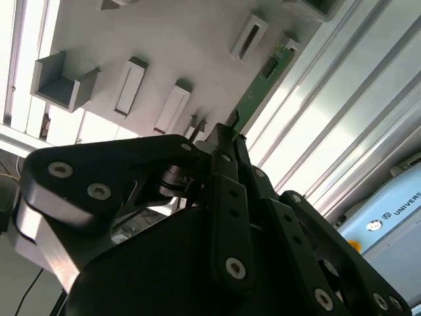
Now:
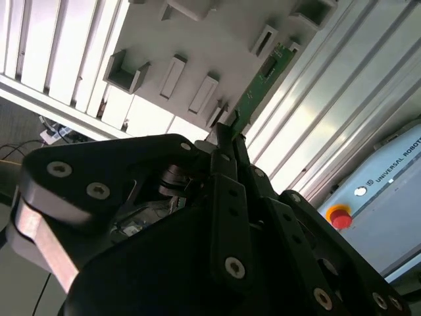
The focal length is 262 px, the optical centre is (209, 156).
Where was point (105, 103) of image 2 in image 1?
[49, 119]
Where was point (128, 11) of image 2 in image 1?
[62, 0]
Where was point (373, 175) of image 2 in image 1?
[390, 207]
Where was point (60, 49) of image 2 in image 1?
out of view
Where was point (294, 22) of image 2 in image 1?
[290, 11]
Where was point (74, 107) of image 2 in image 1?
[9, 126]
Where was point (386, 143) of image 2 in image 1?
[407, 168]
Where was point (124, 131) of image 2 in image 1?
hidden
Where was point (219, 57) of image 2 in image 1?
[190, 60]
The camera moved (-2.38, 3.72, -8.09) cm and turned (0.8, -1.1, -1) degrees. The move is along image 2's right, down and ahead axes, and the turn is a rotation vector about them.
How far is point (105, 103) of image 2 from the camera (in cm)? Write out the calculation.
Same point in image 1: (49, 119)
Lens distortion: small
Without the rotation = (49, 119) rotated by (-0.8, 1.1, 1) degrees = (57, 120)
Disparity in x = 57 - 105 = -48 px
Pixels from centre = 57 - 209 = -152 px
Depth = (focal length · move right - pixels from centre · move ahead) / disparity = (262 · (-2.38) - (-152) · (-8.09)) / (-48) = (-623.56 - 1229.68) / (-48) = -1853.24 / (-48) = 38.6 cm
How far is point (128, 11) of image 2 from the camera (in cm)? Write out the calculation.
Same point in image 1: (62, 0)
Lens distortion: small
Without the rotation = (62, 0) rotated by (-0.8, 1.1, 1) degrees = (72, 4)
Disparity in x = 72 - 128 = -56 px
Pixels from centre = 72 - 209 = -137 px
Depth = (focal length · move right - pixels from centre · move ahead) / disparity = (262 · (-2.38) - (-137) · (-8.09)) / (-56) = (-623.56 - 1108.33) / (-56) = -1731.89 / (-56) = 30.9 cm
